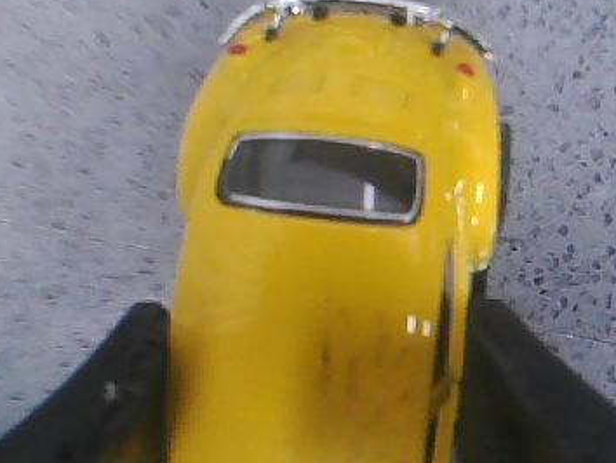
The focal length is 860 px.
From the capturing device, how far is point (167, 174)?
0.764ft

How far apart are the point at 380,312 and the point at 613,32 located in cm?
13.4

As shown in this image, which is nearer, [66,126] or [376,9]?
[376,9]

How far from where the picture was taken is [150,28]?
23.0cm

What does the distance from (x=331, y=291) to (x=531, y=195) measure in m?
0.124

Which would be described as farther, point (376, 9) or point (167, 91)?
point (167, 91)

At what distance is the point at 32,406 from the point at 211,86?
16.1cm

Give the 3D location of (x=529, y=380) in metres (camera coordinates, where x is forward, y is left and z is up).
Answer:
(0.091, -0.023, -0.015)

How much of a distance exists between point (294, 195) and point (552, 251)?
12.5 centimetres

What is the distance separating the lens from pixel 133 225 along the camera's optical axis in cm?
23.7

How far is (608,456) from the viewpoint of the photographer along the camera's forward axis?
0.251ft

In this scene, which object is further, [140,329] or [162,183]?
[162,183]

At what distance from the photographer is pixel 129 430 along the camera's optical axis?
3.49 inches

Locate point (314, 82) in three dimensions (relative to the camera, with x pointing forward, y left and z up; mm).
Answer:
(108, -1, 19)

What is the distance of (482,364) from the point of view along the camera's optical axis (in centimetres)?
10.0

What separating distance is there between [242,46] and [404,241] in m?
0.039

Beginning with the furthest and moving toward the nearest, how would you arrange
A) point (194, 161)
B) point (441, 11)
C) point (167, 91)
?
point (167, 91) → point (441, 11) → point (194, 161)

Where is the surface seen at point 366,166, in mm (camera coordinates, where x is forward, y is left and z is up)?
(102, -7, 8)

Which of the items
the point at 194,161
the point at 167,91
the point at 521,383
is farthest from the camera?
the point at 167,91

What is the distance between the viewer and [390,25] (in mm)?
118

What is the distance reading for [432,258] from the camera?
101mm

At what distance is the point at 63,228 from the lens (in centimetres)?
24.2
